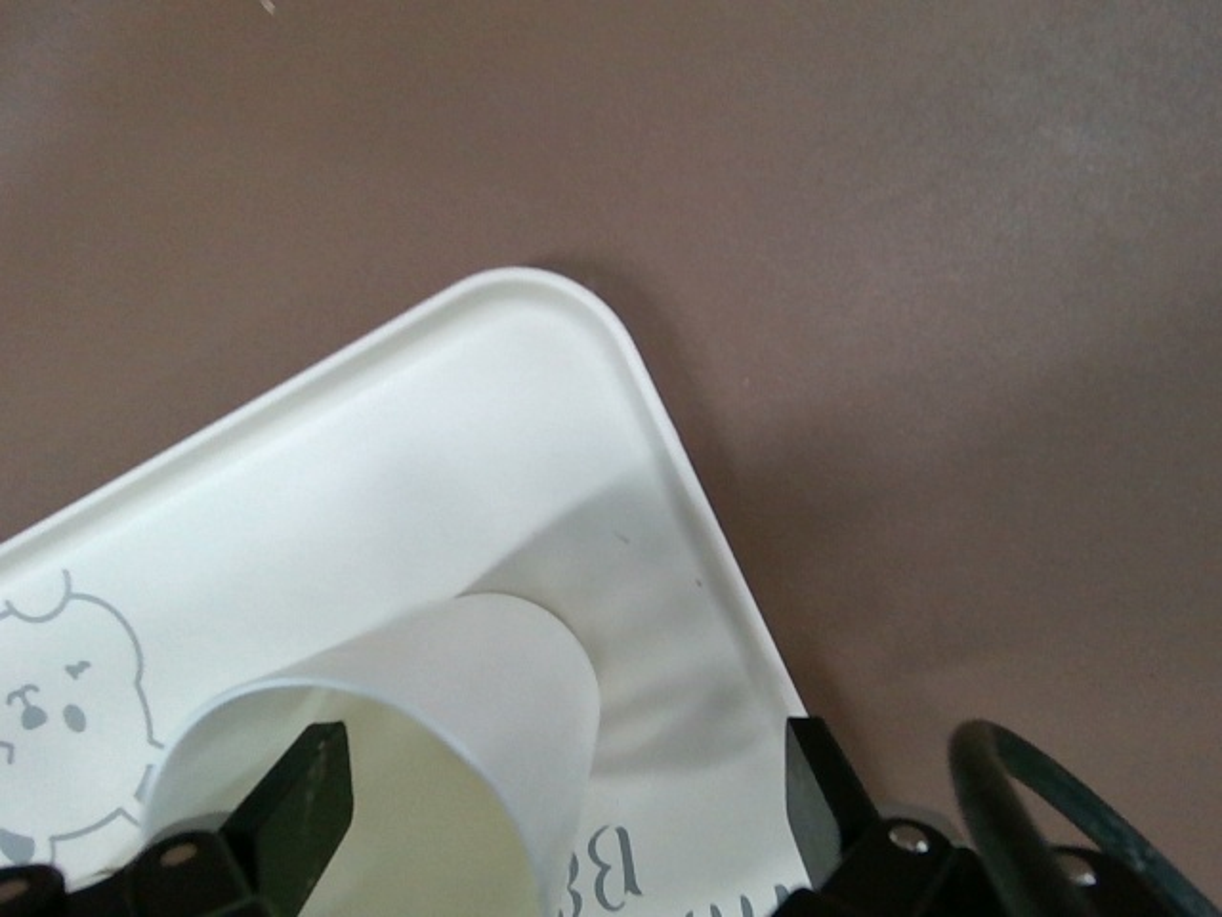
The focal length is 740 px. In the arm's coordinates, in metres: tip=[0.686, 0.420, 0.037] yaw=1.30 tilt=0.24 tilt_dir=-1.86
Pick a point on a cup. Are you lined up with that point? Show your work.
Cup: at (476, 688)
Going straight down, the gripper lands at: (567, 730)
Gap right in the image ≈ -0.012 m
Gap up in the image ≈ 0.016 m
Image right, in the arm's axes = (cos(yaw), sin(yaw)) = (cos(1.30), sin(1.30)) = (0.267, 0.964)
Image up, in the arm's axes = (-sin(yaw), cos(yaw)) = (-0.964, 0.267)
Move = gap right × image right + gap up × image up = -0.012 × (0.267, 0.964) + 0.016 × (-0.964, 0.267) = (-0.019, -0.007) m
Target = tip + move = (0.686, 0.420) + (-0.019, -0.007) = (0.667, 0.413) m
Distance to move = √((-0.019)² + (-0.007)²) = 0.02025 m
Lined up (within 0.02 m)? 0.02025 ≥ 0.02, so no
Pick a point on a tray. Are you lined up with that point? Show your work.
Tray: at (440, 440)
Going straight down, the gripper lands at: (567, 730)
Gap right in the image ≈ -0.045 m
Gap up in the image ≈ 0.061 m
Image right, in the arm's axes = (cos(yaw), sin(yaw)) = (cos(1.30), sin(1.30)) = (0.267, 0.964)
Image up, in the arm's axes = (-sin(yaw), cos(yaw)) = (-0.964, 0.267)
Move = gap right × image right + gap up × image up = -0.045 × (0.267, 0.964) + 0.061 × (-0.964, 0.267) = (-0.071, -0.027) m
Target = tip + move = (0.686, 0.420) + (-0.071, -0.027) = (0.615, 0.393) m
Distance to move = √((-0.071)² + (-0.027)²) = 0.076 m
Lined up (within 0.02 m)? 0.076 ≥ 0.02, so no
